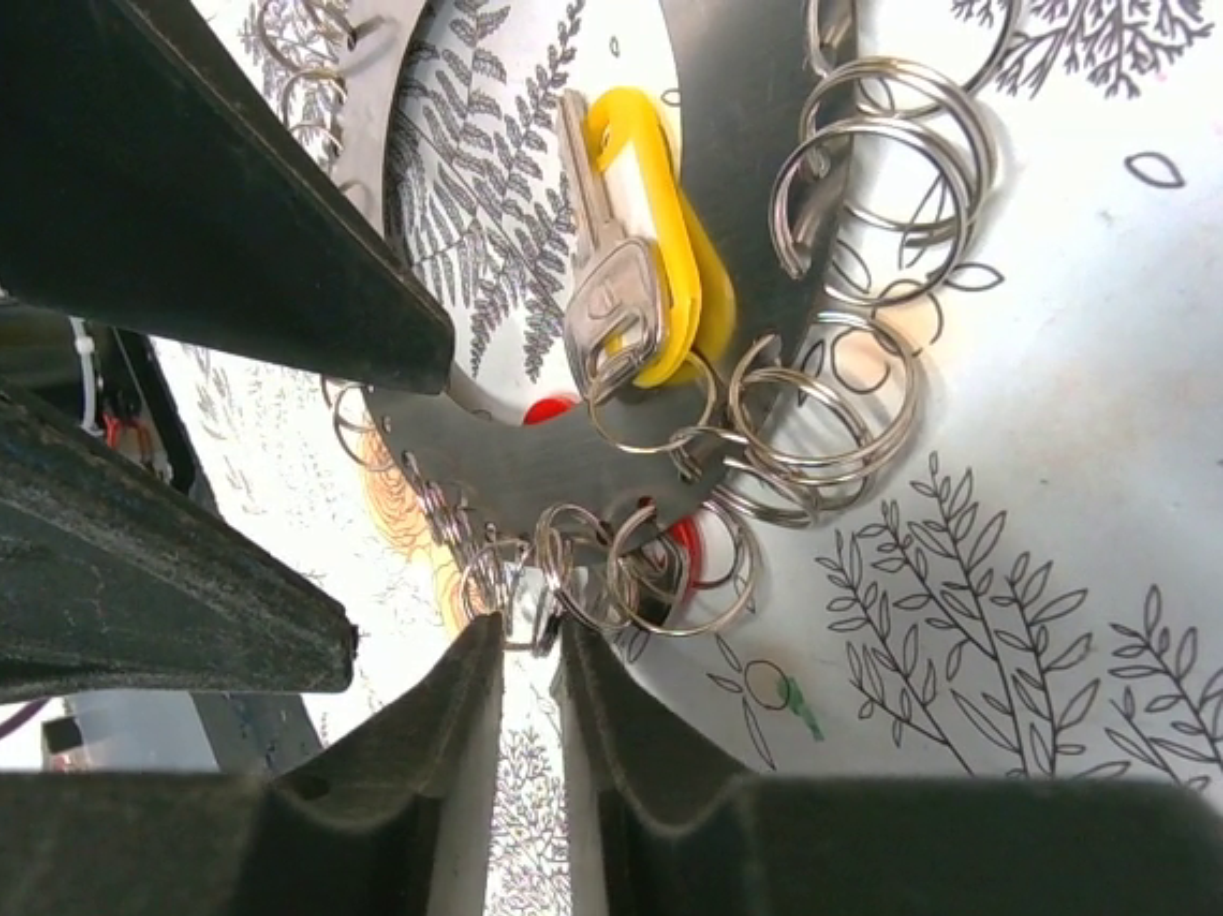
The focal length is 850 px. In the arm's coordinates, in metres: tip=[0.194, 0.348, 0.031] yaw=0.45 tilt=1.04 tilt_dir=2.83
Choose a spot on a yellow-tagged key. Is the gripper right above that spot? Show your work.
Yellow-tagged key: pixel (625, 138)
Spot straight below the gripper: (600, 612)
Gap right in the image ~ 0.010 m
Gap up in the image ~ 0.081 m
Image right, in the arm's axes = (cos(yaw), sin(yaw)) = (cos(0.45), sin(0.45)) = (0.900, 0.435)
Image up, in the arm's axes = (-sin(yaw), cos(yaw)) = (-0.435, 0.900)
Move = gap right * image right + gap up * image up = 0.010 * (0.900, 0.435) + 0.081 * (-0.435, 0.900) = (-0.026, 0.077) m
Goal = tip + move = (0.194, 0.348) + (-0.026, 0.077) = (0.168, 0.425) m
Distance to move = sqrt((-0.026)**2 + 0.077**2) = 0.081 m
Lined up (within 0.02 m)? 0.081 >= 0.02, so no
